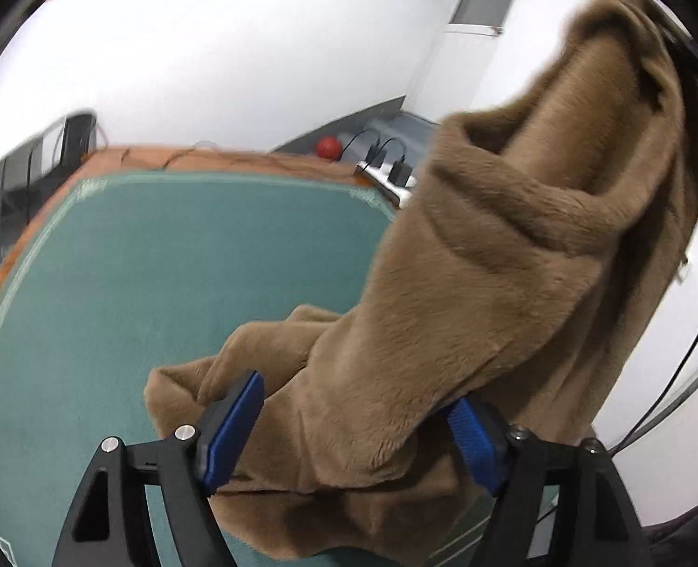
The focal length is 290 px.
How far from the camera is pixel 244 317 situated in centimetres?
32.3

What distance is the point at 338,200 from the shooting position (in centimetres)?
64.8

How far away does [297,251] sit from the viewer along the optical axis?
450 millimetres

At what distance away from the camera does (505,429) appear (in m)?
0.068

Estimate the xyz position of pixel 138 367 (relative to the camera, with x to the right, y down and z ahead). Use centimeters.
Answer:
(-21.6, 8.3, 22.6)

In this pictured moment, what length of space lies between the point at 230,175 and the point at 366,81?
183.5 cm

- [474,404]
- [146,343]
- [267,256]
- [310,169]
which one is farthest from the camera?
[310,169]

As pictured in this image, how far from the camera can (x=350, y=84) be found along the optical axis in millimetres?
1797

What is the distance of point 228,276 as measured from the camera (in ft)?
1.190

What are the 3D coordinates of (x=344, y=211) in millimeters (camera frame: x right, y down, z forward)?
(-10, -155, 609)

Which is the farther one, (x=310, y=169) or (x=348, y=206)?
(x=310, y=169)

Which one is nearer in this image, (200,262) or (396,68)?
(200,262)

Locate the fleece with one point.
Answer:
(498, 269)

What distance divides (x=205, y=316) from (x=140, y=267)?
0.139m

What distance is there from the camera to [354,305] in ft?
1.305

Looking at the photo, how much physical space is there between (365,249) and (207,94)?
181.7 cm

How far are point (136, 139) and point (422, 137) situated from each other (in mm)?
2071

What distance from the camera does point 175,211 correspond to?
1.445 ft
